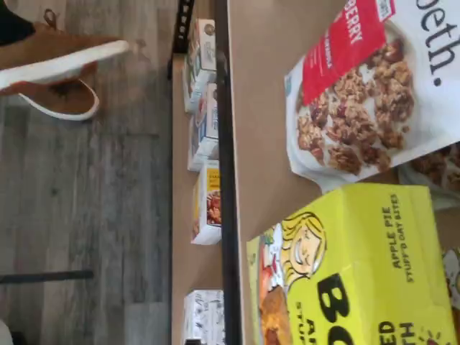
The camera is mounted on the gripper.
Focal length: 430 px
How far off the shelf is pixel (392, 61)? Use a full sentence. Pixel (392, 61) is 12.7 cm above the shelf.
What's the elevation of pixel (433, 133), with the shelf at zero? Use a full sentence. Pixel (433, 133) is 12.9 cm above the shelf.
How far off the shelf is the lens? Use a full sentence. The camera is 33.1 cm above the shelf.
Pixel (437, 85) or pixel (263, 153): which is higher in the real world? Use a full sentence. The one that's higher is pixel (437, 85).
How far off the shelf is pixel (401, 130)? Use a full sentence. Relative to the shelf, the height of pixel (401, 130) is 11.3 cm.
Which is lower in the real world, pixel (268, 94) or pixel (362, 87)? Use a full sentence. The one that's lower is pixel (268, 94).
